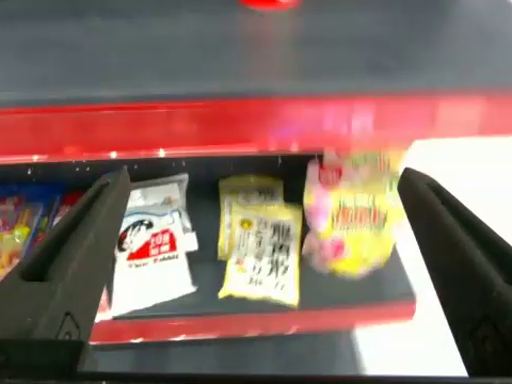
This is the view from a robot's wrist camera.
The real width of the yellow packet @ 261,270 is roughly 4.7 in.
